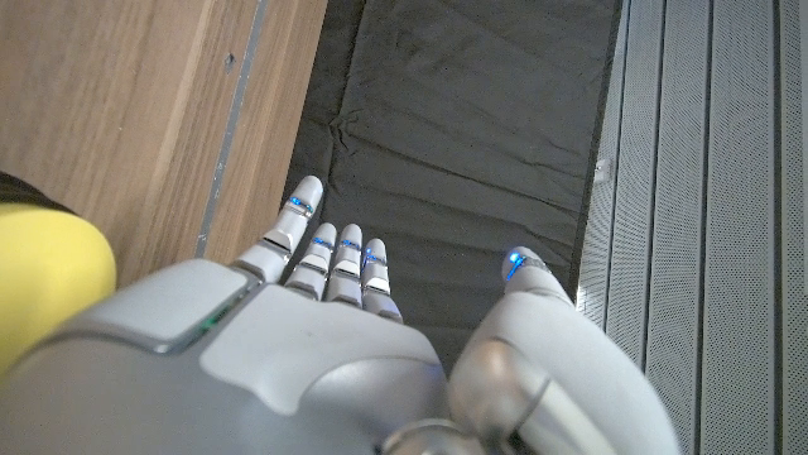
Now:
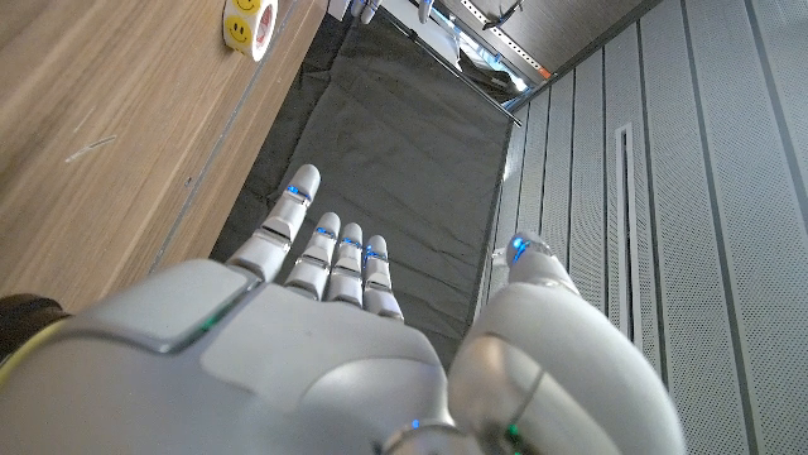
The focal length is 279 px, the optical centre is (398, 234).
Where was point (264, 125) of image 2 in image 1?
[312, 24]
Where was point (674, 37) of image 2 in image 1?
out of view
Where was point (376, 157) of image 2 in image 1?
[445, 56]
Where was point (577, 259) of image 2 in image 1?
[722, 154]
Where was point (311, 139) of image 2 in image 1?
[366, 47]
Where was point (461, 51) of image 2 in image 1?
out of view
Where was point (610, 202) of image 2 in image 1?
[788, 60]
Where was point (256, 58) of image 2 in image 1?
out of view
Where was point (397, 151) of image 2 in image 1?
[469, 42]
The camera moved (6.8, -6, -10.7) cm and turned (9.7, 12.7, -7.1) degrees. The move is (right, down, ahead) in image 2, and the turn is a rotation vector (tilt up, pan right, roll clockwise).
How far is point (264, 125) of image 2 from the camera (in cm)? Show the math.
Match in image 1: (312, 24)
Lens distortion: small, but non-square pixels can throw off triangulation
Depth by eye ≈ 61.0 cm
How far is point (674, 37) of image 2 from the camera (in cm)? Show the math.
Match in image 1: out of view, so can't triangulate
Depth by eye ≈ 141.4 cm
